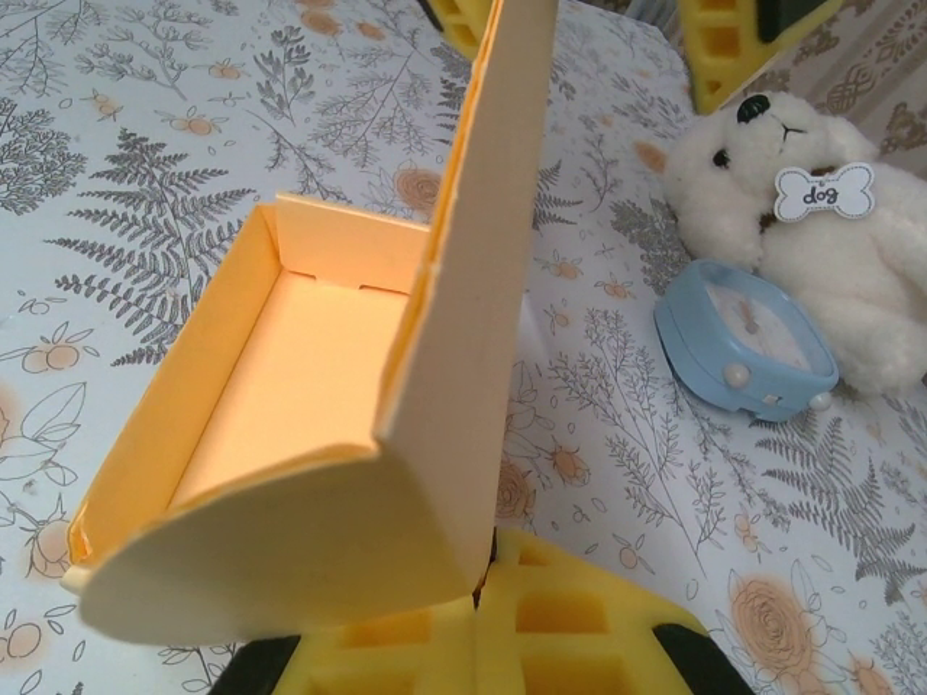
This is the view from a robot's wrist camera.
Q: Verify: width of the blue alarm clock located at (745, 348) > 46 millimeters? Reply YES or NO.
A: YES.
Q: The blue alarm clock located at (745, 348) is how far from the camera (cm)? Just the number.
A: 28.8
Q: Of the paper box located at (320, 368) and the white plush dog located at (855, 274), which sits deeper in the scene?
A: white plush dog
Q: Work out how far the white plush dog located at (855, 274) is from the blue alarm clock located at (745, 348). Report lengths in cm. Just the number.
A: 11.7
